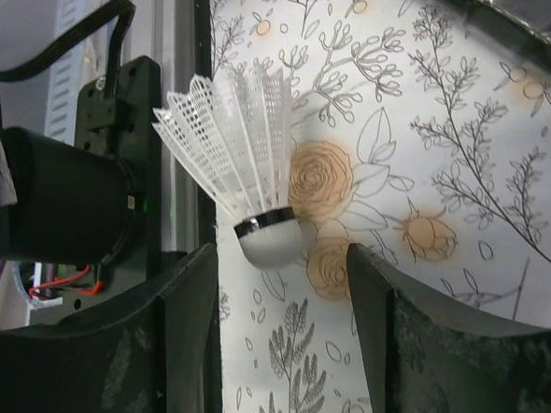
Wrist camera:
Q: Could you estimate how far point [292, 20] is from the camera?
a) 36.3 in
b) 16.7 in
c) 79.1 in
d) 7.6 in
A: d
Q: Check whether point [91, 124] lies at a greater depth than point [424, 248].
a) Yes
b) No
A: a
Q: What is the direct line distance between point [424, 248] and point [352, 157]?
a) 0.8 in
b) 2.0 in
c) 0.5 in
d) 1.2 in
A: b
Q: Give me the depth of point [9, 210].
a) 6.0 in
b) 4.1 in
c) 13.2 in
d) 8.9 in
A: a
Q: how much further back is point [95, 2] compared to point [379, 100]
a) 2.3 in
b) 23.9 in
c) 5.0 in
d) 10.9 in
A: c
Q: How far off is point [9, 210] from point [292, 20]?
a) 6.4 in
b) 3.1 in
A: a
